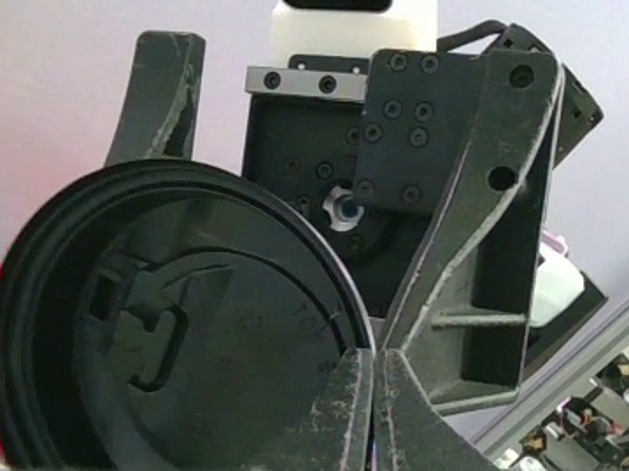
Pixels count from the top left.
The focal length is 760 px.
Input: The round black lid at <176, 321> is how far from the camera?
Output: About 6.9in.
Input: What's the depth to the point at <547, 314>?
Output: About 21.5in.
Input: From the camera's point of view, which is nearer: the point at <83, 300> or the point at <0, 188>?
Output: The point at <83, 300>.
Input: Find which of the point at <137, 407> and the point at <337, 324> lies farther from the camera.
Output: The point at <137, 407>.
